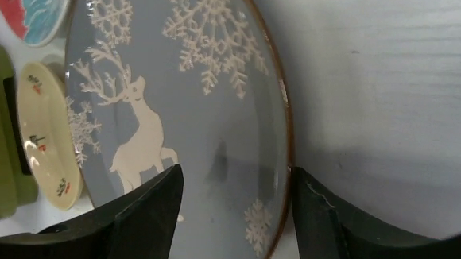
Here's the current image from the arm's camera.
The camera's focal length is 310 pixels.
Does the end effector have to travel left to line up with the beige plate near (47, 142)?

yes

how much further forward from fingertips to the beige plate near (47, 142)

5.4 inches

